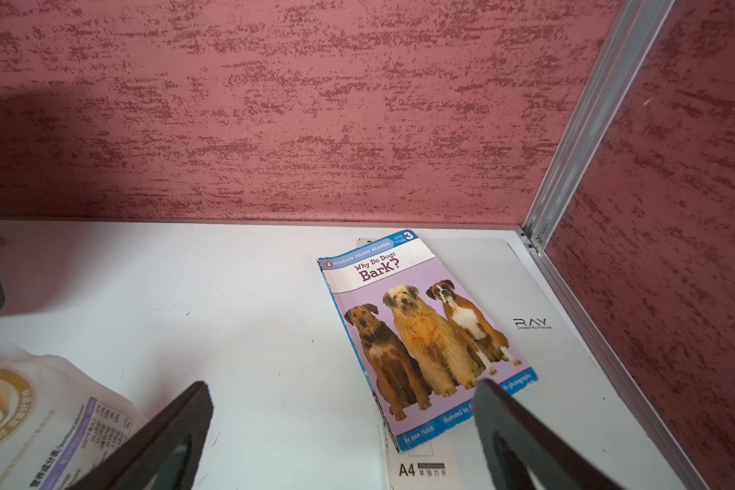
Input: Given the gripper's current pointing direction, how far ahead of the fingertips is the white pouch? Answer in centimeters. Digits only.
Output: 4.0
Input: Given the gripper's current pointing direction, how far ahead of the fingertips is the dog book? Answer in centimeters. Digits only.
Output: 15.5
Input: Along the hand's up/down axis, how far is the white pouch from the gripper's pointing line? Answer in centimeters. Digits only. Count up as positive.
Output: -8.0
